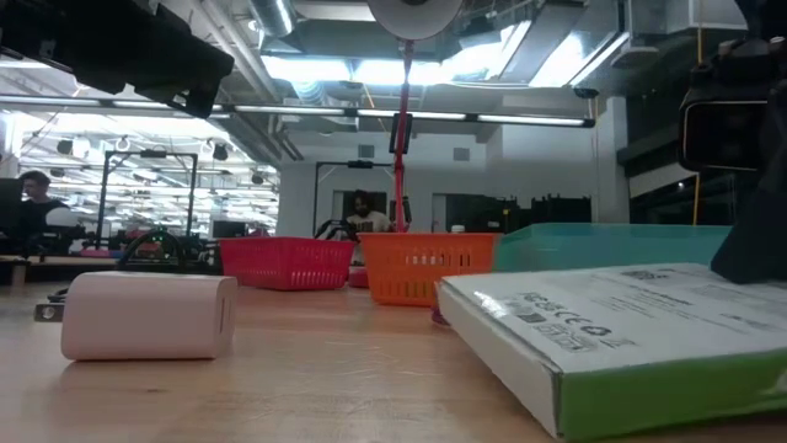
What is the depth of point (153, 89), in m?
0.26
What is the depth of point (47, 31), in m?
0.22
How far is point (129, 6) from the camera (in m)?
0.23
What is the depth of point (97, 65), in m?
0.23
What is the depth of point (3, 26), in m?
0.24
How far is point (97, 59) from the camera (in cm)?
22.7
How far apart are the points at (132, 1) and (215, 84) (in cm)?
10.9
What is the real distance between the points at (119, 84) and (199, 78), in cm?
8.1
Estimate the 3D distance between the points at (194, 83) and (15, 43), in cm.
11.3
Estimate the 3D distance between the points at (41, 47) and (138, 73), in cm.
6.9
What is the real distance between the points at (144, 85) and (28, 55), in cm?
7.7
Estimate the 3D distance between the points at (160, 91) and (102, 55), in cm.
3.8
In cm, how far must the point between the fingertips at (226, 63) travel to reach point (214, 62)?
0.7
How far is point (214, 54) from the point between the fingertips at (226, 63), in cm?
0.8
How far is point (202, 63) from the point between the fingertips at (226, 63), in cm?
1.3
